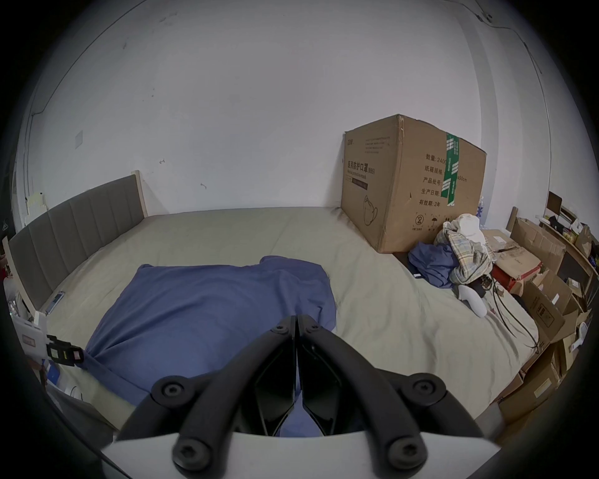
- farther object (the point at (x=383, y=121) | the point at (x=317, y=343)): The point at (x=383, y=121)
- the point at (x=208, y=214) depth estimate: 99.8 cm
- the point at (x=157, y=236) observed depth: 72.3 cm
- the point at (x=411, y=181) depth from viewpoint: 50.0 cm
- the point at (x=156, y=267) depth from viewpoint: 48.8 cm
